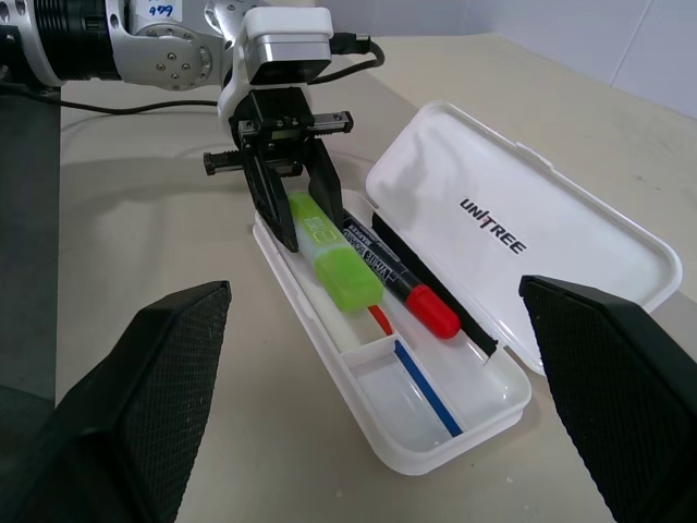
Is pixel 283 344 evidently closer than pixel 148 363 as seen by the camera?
No

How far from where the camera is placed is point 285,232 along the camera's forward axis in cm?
27.7

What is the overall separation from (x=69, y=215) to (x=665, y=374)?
36.7 centimetres

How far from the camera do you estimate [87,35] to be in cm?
26.8

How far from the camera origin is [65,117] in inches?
17.06

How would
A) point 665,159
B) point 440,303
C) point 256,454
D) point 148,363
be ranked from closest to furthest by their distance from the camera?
point 148,363 < point 256,454 < point 440,303 < point 665,159

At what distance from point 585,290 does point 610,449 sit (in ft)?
0.096

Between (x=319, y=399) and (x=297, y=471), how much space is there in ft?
0.125

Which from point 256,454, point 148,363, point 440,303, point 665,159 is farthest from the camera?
point 665,159

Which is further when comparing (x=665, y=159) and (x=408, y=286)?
(x=665, y=159)

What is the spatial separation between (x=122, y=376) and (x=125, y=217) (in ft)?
0.996

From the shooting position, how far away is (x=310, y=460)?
201 mm

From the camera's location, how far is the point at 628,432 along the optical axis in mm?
65

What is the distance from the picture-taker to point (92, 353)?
23.8 centimetres

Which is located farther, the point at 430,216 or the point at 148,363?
the point at 430,216

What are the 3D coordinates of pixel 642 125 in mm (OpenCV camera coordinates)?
(410, -184, 578)

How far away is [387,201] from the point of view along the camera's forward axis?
0.333 meters

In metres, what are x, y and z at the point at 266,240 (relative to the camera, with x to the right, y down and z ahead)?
(-0.052, -0.014, 0.298)

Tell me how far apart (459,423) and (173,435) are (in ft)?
0.577

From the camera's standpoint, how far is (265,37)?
0.704 ft

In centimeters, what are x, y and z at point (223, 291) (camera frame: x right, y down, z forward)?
(-2.7, 0.7, 9.8)

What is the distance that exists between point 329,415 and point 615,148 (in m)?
0.502

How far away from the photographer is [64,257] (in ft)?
0.948
